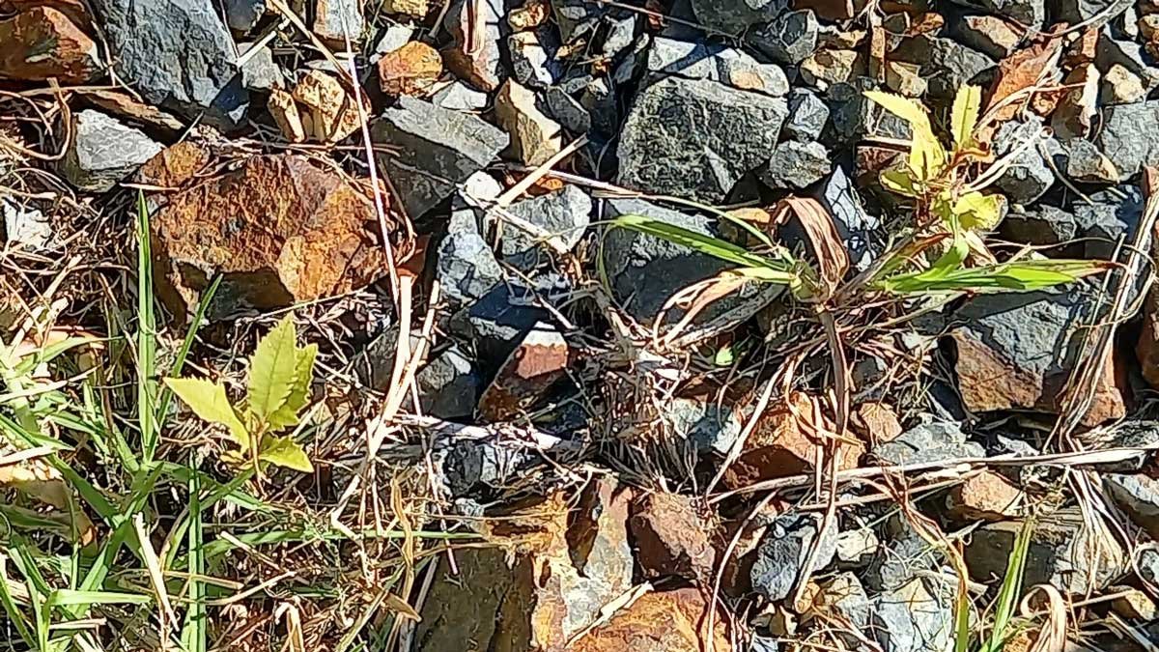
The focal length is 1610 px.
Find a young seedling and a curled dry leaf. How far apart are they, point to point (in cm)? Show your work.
Young seedling: at (955, 209), depth: about 53.2 cm
Curled dry leaf: at (818, 238), depth: about 56.1 cm
Gap across the image: about 4.2 cm
Depth gap = 56.1 - 53.2 = 2.9 cm
Distance = sqrt(gap across the image^2 + depth gap^2) = sqrt(4.2^2 + 2.9^2) = 5.1 cm
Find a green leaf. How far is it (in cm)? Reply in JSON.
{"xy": [272, 370], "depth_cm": 50.6}
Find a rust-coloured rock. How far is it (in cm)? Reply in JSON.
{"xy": [260, 232], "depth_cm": 57.5}
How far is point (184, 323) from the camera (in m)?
0.585
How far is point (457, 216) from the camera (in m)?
0.585
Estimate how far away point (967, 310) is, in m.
0.572
